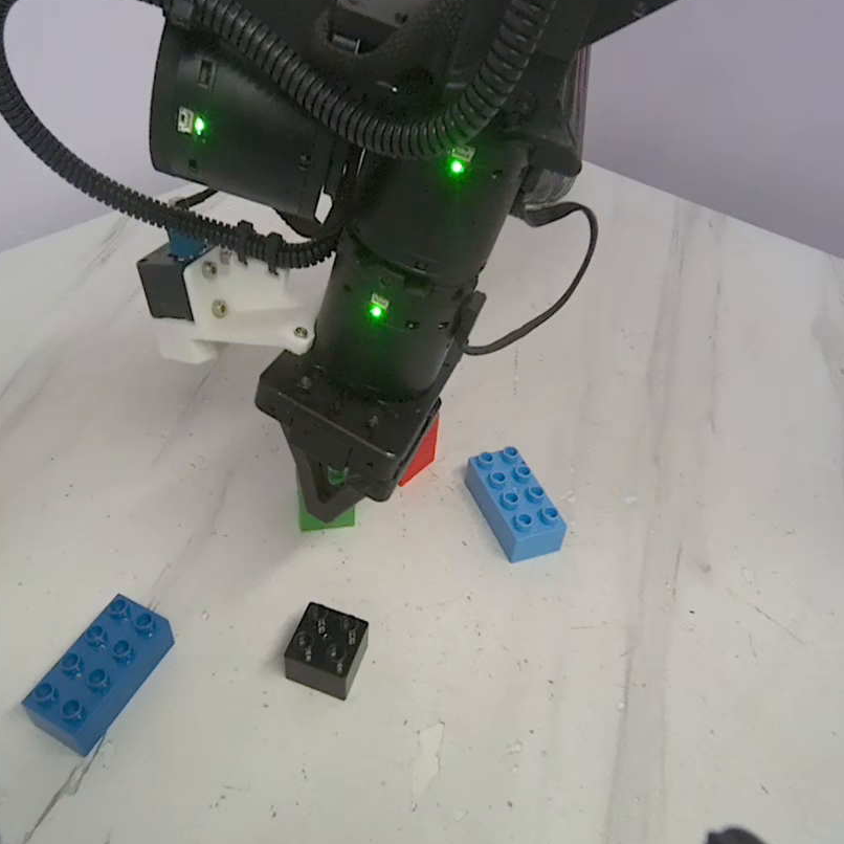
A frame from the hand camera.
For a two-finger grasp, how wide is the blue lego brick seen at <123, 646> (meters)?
Somewhere near 0.035 m.

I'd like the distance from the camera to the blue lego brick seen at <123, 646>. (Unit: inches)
Its depth is about 13.1 in.

